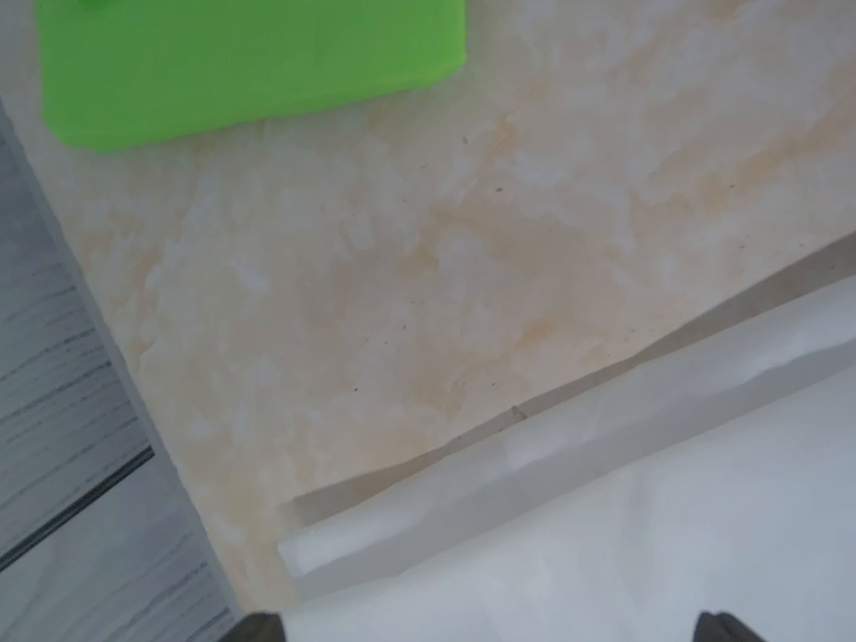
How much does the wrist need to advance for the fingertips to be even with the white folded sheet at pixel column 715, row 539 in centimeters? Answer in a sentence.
Along the gripper's pointing direction, the white folded sheet at pixel column 715, row 539 lies ahead of the fingertips by 5.1 cm.
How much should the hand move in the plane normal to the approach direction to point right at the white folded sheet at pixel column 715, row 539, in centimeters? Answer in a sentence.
The in-plane displacement from the gripper axis to the white folded sheet at pixel column 715, row 539 amounts to 8.6 cm to the right and 3.1 cm down.
